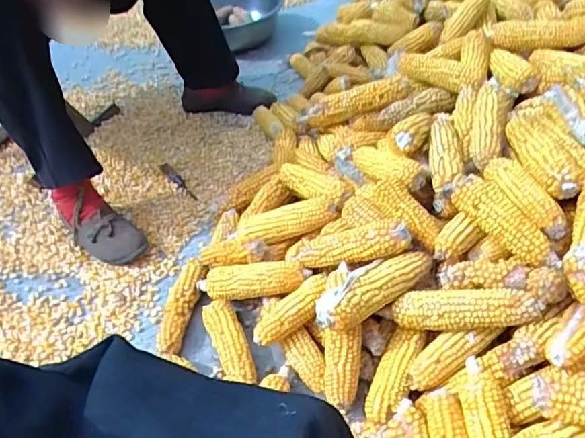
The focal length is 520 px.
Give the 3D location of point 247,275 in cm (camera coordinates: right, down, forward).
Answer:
(-7.1, 8.8, 81.3)

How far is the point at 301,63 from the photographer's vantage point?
147.9cm

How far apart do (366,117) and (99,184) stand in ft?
2.030

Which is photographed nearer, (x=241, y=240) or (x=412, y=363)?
(x=412, y=363)

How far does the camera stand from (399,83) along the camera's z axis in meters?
0.912

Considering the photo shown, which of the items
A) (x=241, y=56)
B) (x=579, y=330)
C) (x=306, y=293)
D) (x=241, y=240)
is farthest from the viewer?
(x=241, y=56)

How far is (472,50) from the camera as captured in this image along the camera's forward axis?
96.8 cm

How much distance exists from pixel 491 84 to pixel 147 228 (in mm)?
681

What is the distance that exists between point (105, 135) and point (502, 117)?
0.931m

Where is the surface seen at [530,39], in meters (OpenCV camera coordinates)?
(0.431, -0.325, 0.938)

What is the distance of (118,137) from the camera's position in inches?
51.62

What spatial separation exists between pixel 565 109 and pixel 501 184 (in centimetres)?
16.3

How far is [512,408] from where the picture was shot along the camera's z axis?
616 mm

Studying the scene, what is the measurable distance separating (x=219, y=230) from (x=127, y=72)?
37.57 inches

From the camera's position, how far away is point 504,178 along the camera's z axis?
2.319ft

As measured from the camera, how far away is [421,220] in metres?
0.737

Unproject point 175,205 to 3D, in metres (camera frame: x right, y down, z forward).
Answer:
(-0.243, -0.029, 1.073)

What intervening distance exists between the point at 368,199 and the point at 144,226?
483mm

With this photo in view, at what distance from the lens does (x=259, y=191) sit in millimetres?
948

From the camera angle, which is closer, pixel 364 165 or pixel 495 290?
pixel 495 290

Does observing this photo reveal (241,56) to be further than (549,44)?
Yes

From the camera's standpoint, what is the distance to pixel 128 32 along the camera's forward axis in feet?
5.809

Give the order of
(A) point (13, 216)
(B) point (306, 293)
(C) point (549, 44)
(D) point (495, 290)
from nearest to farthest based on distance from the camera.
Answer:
(D) point (495, 290), (B) point (306, 293), (C) point (549, 44), (A) point (13, 216)
